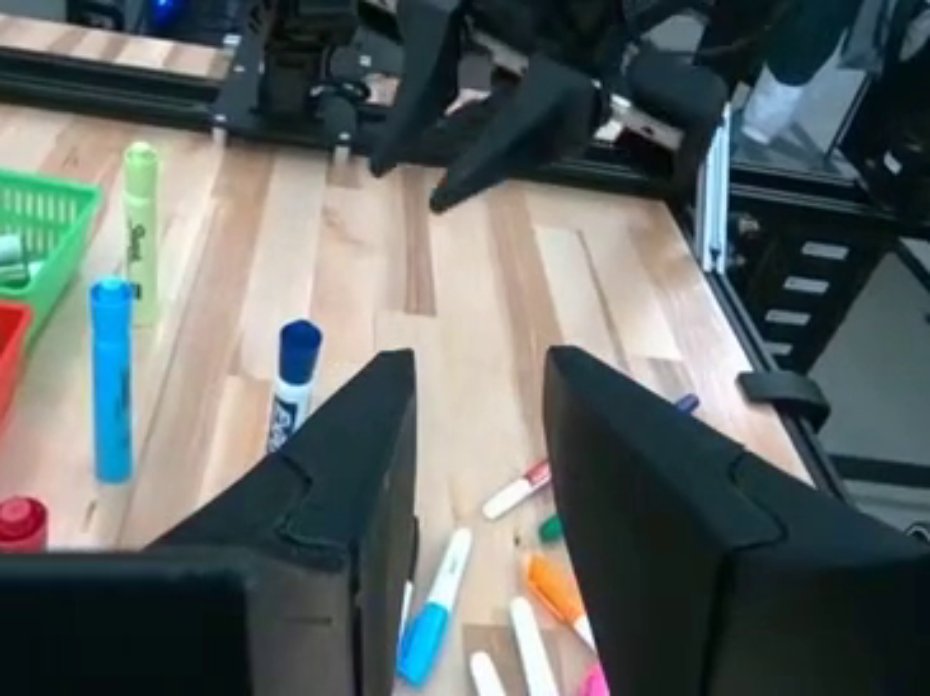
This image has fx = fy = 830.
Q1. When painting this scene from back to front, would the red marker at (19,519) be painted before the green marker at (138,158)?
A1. no

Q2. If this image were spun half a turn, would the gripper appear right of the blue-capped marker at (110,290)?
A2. no

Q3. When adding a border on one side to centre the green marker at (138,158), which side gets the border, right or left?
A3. left

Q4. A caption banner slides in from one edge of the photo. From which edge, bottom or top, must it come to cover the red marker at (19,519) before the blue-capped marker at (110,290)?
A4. bottom

